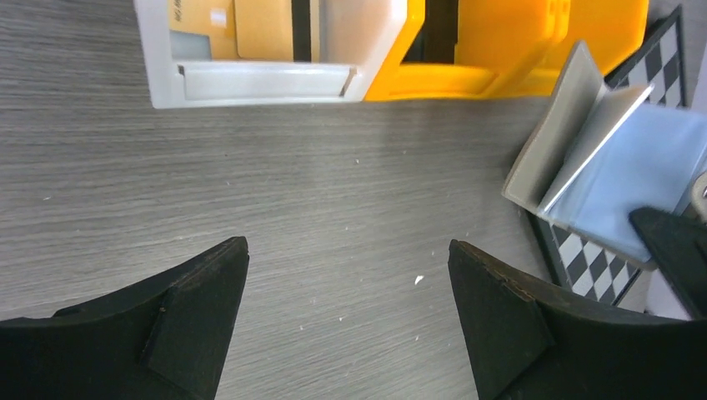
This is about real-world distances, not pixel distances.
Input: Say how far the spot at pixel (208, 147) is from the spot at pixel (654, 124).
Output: ~28.9 centimetres.
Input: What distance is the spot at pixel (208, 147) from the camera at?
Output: ~22.2 centimetres.
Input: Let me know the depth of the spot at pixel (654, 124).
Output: ~23.5 centimetres.
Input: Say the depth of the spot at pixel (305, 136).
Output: ~25.1 centimetres.
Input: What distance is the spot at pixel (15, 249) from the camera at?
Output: ~18.6 centimetres.
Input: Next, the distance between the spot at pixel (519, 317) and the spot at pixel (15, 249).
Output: ~23.8 centimetres.
